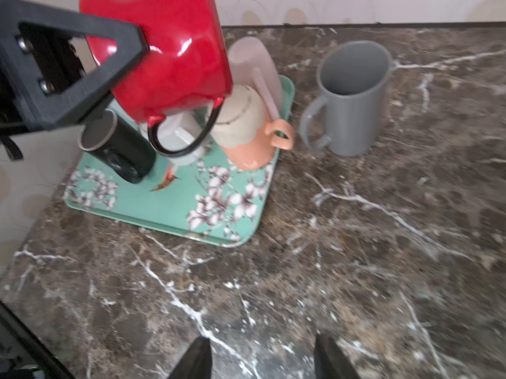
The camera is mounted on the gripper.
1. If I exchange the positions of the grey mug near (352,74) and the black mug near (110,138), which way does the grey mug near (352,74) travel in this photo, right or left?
Left.
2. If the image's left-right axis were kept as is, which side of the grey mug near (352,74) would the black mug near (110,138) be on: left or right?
Left.
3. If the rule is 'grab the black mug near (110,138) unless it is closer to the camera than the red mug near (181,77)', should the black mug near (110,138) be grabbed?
Yes.
